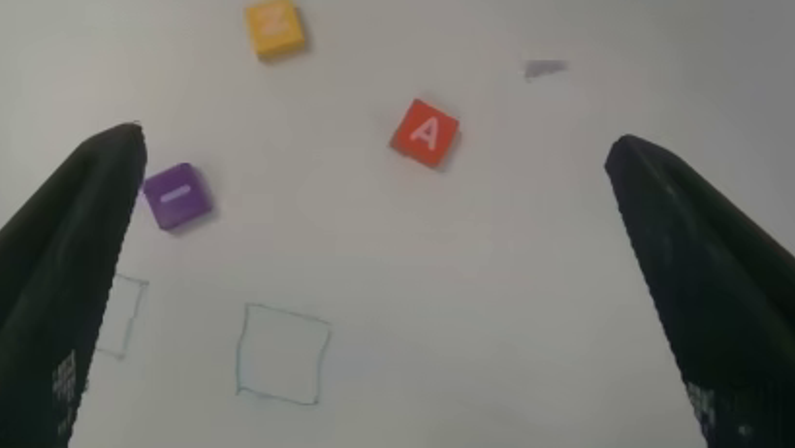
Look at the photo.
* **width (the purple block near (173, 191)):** 30 mm.
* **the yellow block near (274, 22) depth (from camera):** 372 mm.
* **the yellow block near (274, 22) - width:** 31 mm.
